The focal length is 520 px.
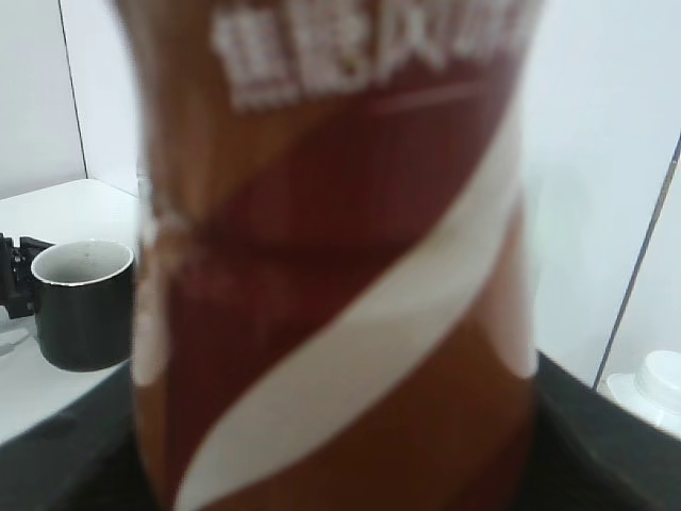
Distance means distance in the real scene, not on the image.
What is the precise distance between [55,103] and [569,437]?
0.966 m

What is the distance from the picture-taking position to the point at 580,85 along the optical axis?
0.428 metres

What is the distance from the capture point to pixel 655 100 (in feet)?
1.316

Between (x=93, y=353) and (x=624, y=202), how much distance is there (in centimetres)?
50.8

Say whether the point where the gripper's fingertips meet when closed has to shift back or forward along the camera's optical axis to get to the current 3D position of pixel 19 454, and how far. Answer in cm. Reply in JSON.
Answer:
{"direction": "back", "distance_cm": 5.3}

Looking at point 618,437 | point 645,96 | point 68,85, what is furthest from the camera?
point 68,85

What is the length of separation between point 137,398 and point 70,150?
952 mm

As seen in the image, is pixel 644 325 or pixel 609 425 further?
pixel 644 325

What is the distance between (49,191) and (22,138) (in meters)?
0.105

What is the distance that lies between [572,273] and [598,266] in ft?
0.077

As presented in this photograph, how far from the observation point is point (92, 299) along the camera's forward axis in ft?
1.636

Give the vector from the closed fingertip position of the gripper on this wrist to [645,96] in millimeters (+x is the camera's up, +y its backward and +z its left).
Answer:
(133, -283, -233)

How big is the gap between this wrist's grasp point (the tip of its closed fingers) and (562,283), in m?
0.433

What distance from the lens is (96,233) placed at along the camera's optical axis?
78.2cm

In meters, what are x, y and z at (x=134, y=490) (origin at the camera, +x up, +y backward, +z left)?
(-0.035, -0.074, 0.029)

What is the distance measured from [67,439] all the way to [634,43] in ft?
1.473

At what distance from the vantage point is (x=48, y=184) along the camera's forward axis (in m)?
0.907

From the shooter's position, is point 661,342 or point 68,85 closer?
point 661,342

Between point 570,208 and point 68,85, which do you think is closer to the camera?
point 570,208

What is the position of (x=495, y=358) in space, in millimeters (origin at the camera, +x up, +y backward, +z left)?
(-21, -91, -27)

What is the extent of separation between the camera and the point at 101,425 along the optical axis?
7.5 centimetres

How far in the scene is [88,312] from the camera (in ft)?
1.646

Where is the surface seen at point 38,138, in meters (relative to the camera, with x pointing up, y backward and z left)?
(0.159, -0.864, 0.499)

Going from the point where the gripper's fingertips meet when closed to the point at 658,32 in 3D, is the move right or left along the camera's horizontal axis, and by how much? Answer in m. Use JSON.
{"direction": "right", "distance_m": 0.232}

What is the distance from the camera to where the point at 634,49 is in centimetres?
39.8

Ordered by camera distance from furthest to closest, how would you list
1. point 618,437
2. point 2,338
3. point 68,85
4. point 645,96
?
point 68,85 > point 2,338 > point 645,96 > point 618,437

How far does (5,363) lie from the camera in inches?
20.84
